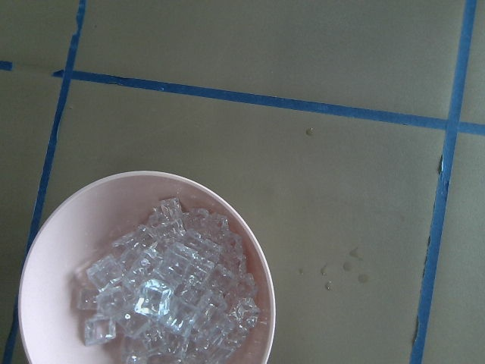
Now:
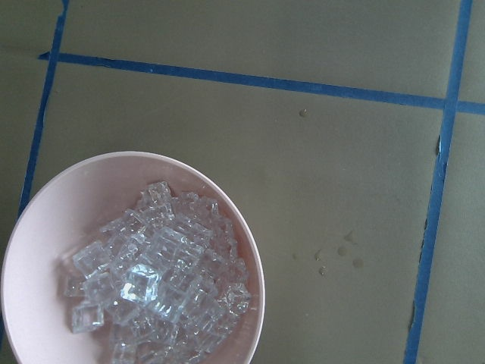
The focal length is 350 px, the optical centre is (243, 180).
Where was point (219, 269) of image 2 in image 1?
[229, 284]
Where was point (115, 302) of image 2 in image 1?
[127, 316]
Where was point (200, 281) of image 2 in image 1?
[210, 296]
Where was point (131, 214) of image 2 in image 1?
[143, 230]
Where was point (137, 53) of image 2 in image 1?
[149, 72]
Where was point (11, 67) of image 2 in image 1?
[26, 84]
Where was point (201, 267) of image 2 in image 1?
[211, 282]
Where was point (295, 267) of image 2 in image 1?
[302, 281]
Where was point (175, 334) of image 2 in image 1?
[185, 347]
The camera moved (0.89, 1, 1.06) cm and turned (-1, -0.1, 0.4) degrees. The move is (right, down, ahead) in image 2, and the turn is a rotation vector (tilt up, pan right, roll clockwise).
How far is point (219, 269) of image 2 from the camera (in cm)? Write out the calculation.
In image 1: (229, 284)
Lens distortion: small
Without the rotation = (229, 284) rotated by (1, 0.1, -0.4) degrees = (230, 277)
Disparity in x = 230 - 219 = 11 px
Pixels from centre = 230 - 243 = -13 px
Depth = (focal length × move right - pixels from centre × move ahead) / disparity = (350 × 0.89 - (-13) × 1.06) / 11 = (311.5 - (-13.78)) / 11 = 325.28 / 11 = 29.6 cm
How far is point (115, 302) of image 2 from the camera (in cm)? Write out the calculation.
In image 1: (127, 316)
Lens distortion: small
Without the rotation = (127, 316) rotated by (1, 0.1, -0.4) degrees = (129, 310)
Disparity in x = 129 - 115 = 14 px
Pixels from centre = 129 - 243 = -114 px
Depth = (focal length × move right - pixels from centre × move ahead) / disparity = (350 × 0.89 - (-114) × 1.06) / 14 = (311.5 - (-120.84)) / 14 = 432.34 / 14 = 30.9 cm
